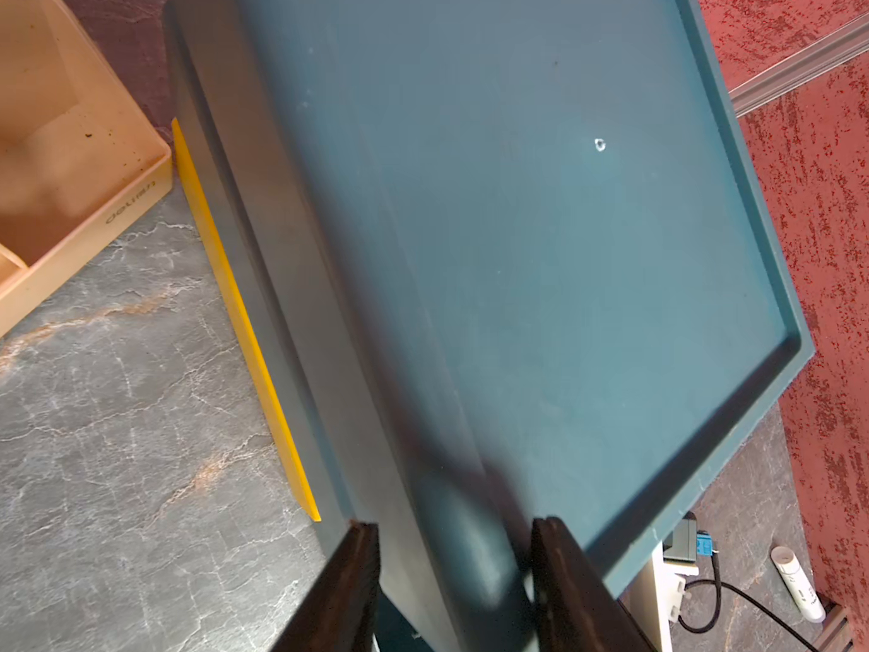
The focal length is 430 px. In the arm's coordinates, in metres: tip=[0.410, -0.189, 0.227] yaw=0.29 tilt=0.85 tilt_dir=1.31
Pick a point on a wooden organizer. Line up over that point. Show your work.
Wooden organizer: at (5, 291)
Where the gripper would land: (455, 539)
Error right in the picture ≈ -0.131 m
Error up in the picture ≈ 0.072 m
Picture right, in the arm's axes = (cos(yaw), sin(yaw)) = (cos(0.29), sin(0.29)) = (0.958, 0.286)
Picture up, in the arm's axes = (-sin(yaw), cos(yaw)) = (-0.286, 0.958)
Move = error right × picture right + error up × picture up = -0.131 × (0.958, 0.286) + 0.072 × (-0.286, 0.958) = (-0.146, 0.032) m
Target = tip + move = (0.410, -0.189) + (-0.146, 0.032) = (0.264, -0.157) m
Distance to move = √((-0.146)² + 0.032²) = 0.149 m
Lined up before moving (within 0.02 m)? 0.149 ≥ 0.02, so no
